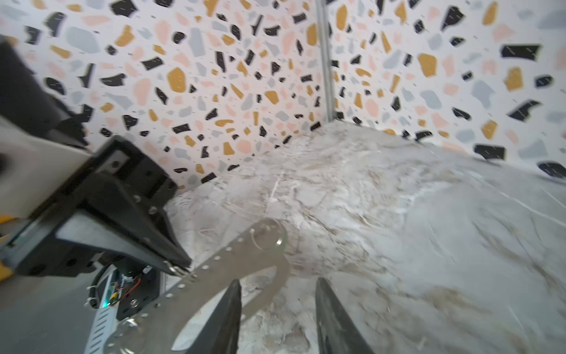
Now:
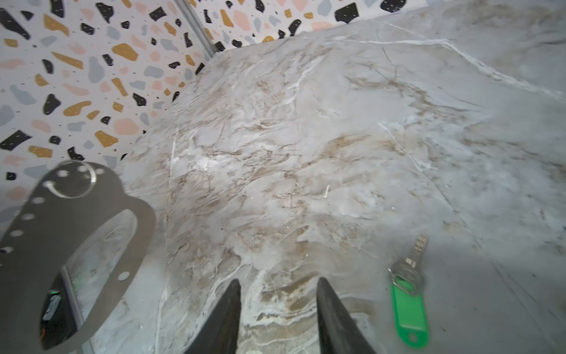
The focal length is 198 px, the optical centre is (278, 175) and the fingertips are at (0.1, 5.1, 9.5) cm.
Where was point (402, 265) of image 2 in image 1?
out of view
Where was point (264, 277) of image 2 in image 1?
out of view
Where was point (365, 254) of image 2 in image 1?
out of view
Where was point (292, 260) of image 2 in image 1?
out of view
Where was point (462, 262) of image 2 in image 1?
out of view
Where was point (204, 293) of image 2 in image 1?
[266, 352]
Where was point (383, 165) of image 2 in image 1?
out of view
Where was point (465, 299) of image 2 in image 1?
out of view
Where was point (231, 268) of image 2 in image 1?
[298, 348]
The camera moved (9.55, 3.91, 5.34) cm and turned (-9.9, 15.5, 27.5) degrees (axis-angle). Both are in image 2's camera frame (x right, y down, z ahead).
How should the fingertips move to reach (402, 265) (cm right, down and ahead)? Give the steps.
Match in image 1: out of view, so can't triangulate
Estimated depth ≈ 17.8 cm
Right of the camera ≈ 11.2 cm
Down from the camera ≈ 7.5 cm
From the fingertips = (right, down, depth) - fingertips = (11.2, 7.5, 17.8) - (0.1, 5.1, 9.5) = (11.1, 2.4, 8.3) cm
If I closed now, would that point be between the fingertips? no
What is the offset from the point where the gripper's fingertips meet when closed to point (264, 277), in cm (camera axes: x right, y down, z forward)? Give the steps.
Match in image 1: out of view, so can't triangulate
Estimated depth ≈ 22.5 cm
Right of the camera ≈ -1.6 cm
Down from the camera ≈ 10.7 cm
From the fingertips = (right, down, depth) - fingertips = (-1.6, 10.7, 22.5) - (0.1, 5.1, 9.5) = (-1.7, 5.6, 13.0) cm
If I closed now, would that point be between the fingertips? no
